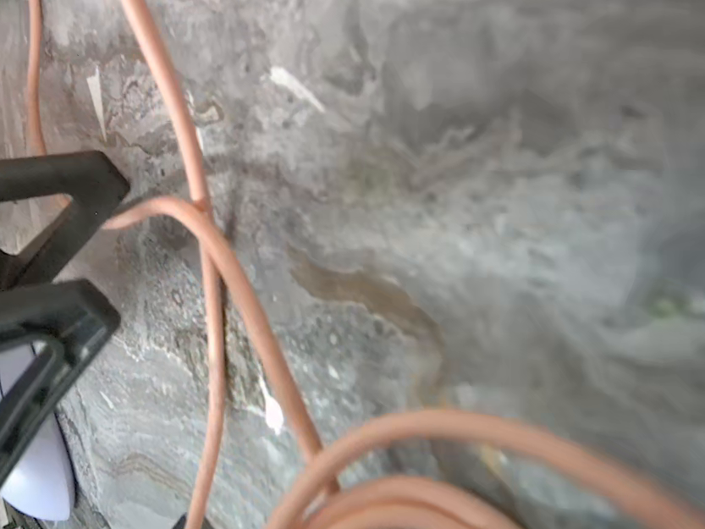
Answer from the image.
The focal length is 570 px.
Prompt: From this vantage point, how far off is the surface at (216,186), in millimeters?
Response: 121 mm.

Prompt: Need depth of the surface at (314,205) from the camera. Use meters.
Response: The camera is 0.102 m from the surface at (314,205).

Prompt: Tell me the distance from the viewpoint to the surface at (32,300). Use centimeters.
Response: 11.2 cm from the camera.

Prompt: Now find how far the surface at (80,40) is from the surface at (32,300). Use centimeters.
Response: Close to 8.0 cm.

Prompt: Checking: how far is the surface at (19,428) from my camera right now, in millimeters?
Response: 124 mm.

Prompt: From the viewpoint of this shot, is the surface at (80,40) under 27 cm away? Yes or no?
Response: yes

